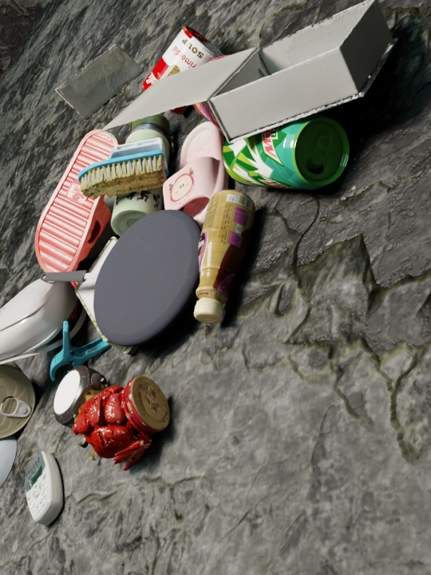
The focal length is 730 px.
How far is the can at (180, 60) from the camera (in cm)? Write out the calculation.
Edges: (216, 47), (171, 111)
Real size across the line of sight: about 13.1 cm
Size in pixels = sqrt((216 - 171)^2 + (111 - 47)^2) = 78 px
Distance = focal length * real size / size in pixels = 730 * 13.1 / 78 = 122.6 cm
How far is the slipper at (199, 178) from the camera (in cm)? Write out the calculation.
Edges: (210, 121), (169, 210)
Real size across the line of sight: about 13.9 cm
Size in pixels = sqrt((210 - 169)^2 + (210 - 121)^2) = 98 px
Distance = focal length * real size / size in pixels = 730 * 13.9 / 98 = 103.5 cm
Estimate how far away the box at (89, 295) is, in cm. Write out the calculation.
Edges: (110, 237), (131, 355)
Real size across the line of sight: about 17.7 cm
Size in pixels = sqrt((131 - 110)^2 + (355 - 237)^2) = 120 px
Distance = focal length * real size / size in pixels = 730 * 17.7 / 120 = 107.7 cm
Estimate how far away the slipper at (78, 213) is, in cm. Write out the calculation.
Edges: (116, 138), (44, 272)
Real size across the line of sight: about 24.6 cm
Size in pixels = sqrt((116 - 44)^2 + (272 - 138)^2) = 152 px
Distance = focal length * real size / size in pixels = 730 * 24.6 / 152 = 118.1 cm
